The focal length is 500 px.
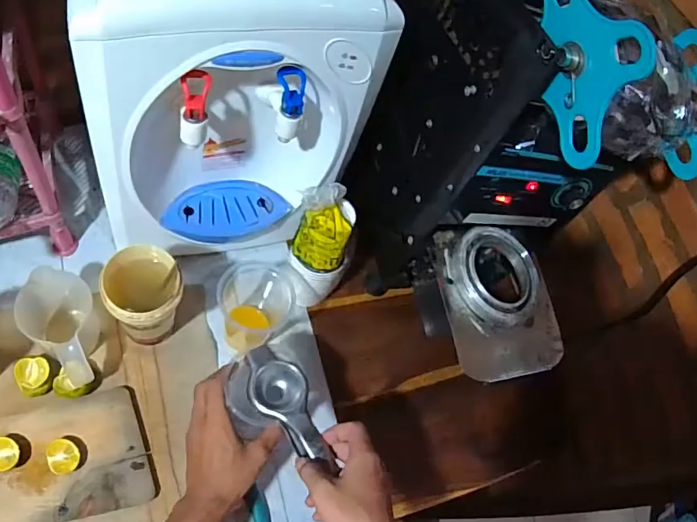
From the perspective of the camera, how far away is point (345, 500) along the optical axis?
1.304 ft

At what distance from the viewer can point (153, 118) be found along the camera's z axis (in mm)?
465

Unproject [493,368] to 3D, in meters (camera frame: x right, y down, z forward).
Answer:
(0.181, 0.122, 0.587)

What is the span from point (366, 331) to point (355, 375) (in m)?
0.065

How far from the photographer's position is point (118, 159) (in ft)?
1.550

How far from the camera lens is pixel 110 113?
418 mm

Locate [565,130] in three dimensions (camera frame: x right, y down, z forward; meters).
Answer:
(0.200, -0.119, 0.410)

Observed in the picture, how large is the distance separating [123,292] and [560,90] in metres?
0.510

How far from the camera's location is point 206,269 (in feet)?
2.305

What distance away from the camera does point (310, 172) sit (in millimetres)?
635

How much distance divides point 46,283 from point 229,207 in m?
0.262

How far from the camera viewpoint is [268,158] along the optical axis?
24.83 inches

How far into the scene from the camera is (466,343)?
0.584 m

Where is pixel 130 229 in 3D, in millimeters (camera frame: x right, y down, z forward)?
(-267, -44, 582)

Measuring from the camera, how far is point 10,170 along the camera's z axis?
52.2 cm
